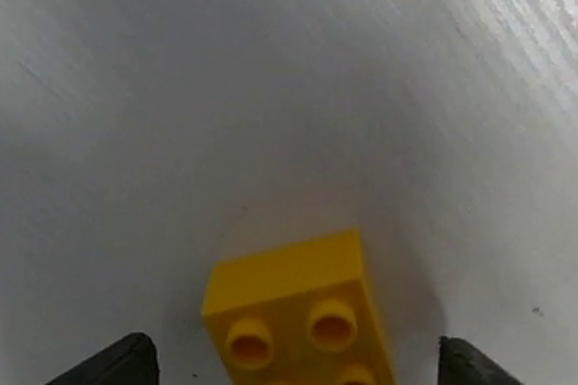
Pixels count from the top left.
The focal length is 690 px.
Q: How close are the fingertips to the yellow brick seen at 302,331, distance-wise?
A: Something like 20 mm.
